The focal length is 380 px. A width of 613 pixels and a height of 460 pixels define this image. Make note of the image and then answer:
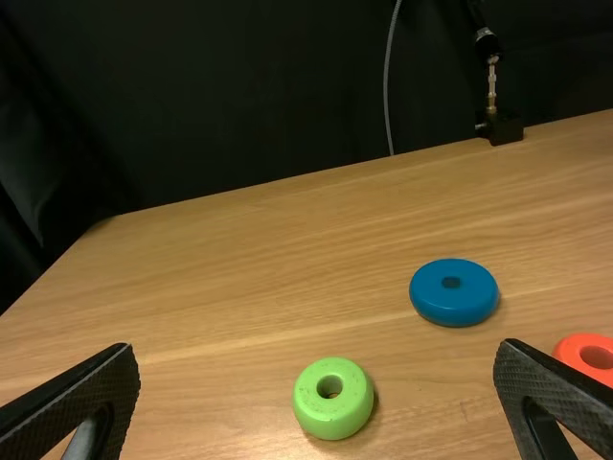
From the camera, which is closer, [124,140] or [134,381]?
[134,381]

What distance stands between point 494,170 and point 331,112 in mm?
300

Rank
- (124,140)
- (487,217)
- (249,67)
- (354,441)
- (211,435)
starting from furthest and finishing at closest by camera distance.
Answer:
(124,140) > (249,67) > (487,217) > (211,435) > (354,441)

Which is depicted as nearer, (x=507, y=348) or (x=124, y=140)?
(x=507, y=348)

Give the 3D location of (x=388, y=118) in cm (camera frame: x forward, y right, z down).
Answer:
(64.1, 13.5, -18.8)

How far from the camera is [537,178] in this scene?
0.440 m

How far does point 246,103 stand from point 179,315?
1.375ft

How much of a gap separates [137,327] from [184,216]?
0.239 m

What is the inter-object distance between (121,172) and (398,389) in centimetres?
65.8

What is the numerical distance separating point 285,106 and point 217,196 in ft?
0.658

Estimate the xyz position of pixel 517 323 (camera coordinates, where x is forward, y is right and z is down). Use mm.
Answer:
(271, 151, 69)

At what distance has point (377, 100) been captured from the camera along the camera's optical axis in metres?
0.655

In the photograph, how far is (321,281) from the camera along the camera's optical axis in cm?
36.3

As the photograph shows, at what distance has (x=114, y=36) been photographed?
591mm

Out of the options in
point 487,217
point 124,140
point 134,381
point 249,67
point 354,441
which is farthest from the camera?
point 124,140

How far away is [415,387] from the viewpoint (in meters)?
0.245

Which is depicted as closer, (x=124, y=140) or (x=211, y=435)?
(x=211, y=435)

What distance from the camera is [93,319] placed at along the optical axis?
1.282 feet

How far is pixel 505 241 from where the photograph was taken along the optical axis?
0.353 m

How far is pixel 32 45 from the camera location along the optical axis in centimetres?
59.1

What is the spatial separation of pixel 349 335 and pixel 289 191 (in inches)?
12.30

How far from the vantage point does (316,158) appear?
0.708 meters

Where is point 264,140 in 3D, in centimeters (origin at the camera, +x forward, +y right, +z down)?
(68.7, -8.2, -16.1)
